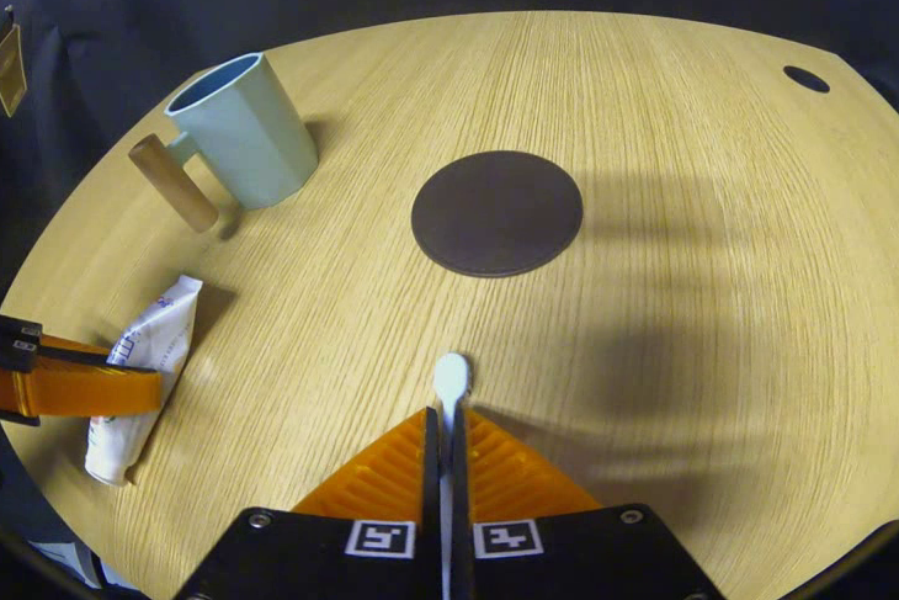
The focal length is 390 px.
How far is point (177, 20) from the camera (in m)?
0.444
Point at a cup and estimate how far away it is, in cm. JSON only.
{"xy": [235, 116], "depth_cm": 18.3}
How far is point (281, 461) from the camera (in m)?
0.132
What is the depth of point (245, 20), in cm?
47.2
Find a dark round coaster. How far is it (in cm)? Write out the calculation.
Location: (499, 205)
Edges: (411, 214), (581, 214)
Size in the image = 581 - 411 = 170 px
True size ≈ 8.4 cm
Depth = focal length × true size / size in the image = 390 × 8.4 / 170 = 19.3 cm
